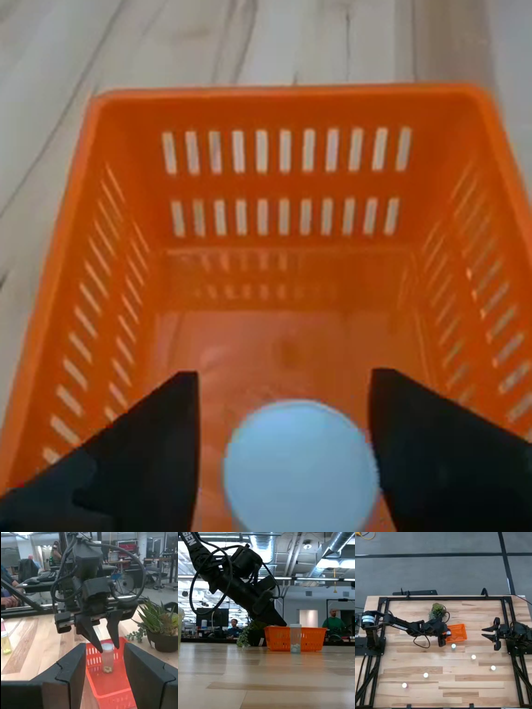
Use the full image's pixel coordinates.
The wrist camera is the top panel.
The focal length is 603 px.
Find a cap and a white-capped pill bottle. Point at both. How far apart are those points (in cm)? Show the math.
Cap: at (251, 464), depth ≈ 8.5 cm
White-capped pill bottle: at (291, 482), depth ≈ 8.3 cm
Gap in the image plane ≈ 0.6 cm
Depth gap = 8.5 - 8.3 = 0.2 cm
Total distance = √(gap in the image plane² + depth gap²) = √(0.6² + 0.2²) = 0.6 cm
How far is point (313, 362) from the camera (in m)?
0.18
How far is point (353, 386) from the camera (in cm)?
17.2
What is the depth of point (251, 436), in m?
0.09
